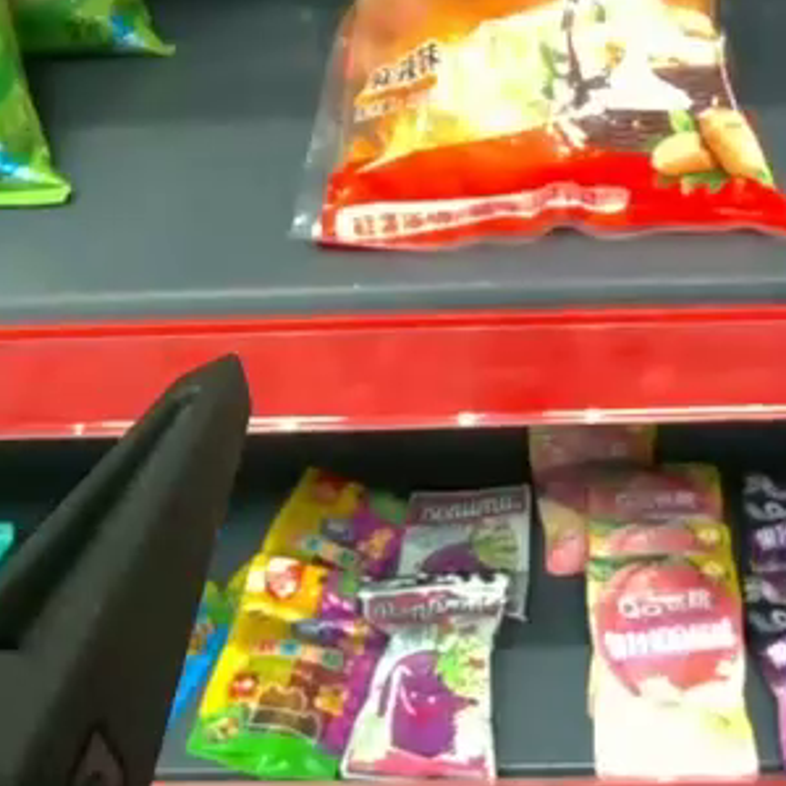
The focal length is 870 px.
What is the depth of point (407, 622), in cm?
63.2
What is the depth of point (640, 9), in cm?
29.5
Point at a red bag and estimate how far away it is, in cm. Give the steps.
Position in the image: (561, 98)
Opposite edges: (323, 96), (734, 96)
Span in the image = 734 - 323 = 411 px
Actual span ≈ 15.3 cm
Distance from the camera = focal length * actual span / span in the image = 870 * 15.3 / 411 = 32.4 cm
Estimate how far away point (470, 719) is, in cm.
59.3
